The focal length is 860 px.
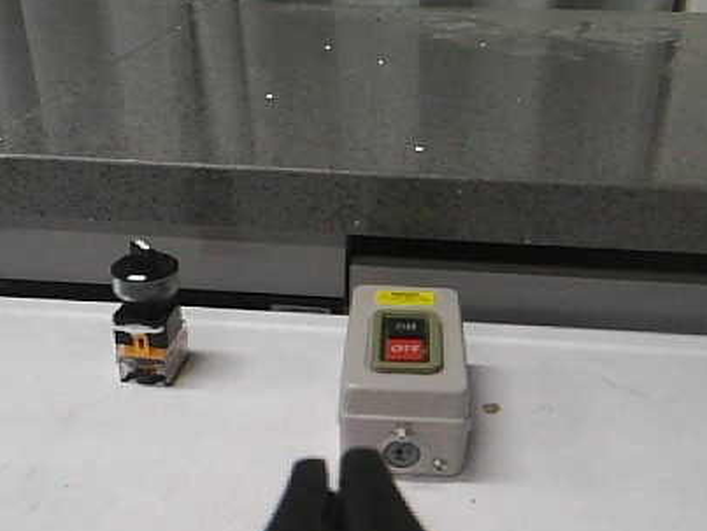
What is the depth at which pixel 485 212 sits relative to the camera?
0.492 meters

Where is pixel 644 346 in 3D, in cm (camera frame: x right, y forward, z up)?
(17.0, 51.2, -4.7)

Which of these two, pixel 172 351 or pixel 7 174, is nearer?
pixel 172 351

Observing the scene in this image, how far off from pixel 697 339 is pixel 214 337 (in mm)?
287

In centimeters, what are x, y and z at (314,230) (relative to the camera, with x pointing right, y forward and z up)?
(-2.3, 50.5, 2.1)

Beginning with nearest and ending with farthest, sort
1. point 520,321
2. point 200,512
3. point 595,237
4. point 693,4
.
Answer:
point 200,512
point 595,237
point 520,321
point 693,4

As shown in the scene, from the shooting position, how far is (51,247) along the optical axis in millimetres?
534

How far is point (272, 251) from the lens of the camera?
20.97 inches

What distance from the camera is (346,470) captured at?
0.106 metres

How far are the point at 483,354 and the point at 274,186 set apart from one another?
0.154 metres

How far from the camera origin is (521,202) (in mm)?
487

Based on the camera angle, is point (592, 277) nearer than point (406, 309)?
No

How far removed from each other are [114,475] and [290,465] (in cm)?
8.1

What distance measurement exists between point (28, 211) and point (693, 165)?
0.393m

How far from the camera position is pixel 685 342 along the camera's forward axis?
0.518m

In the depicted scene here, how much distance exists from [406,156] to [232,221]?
11.0cm

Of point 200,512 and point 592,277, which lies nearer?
point 200,512

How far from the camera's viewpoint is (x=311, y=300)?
0.548 metres

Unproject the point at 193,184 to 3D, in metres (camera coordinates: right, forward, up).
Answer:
(-0.093, 0.499, 0.047)

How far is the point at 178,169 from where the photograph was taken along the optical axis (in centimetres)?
49.6

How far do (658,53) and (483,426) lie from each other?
514mm

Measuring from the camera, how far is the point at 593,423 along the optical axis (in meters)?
0.441

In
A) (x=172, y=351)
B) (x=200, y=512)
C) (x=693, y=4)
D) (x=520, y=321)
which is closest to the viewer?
(x=200, y=512)
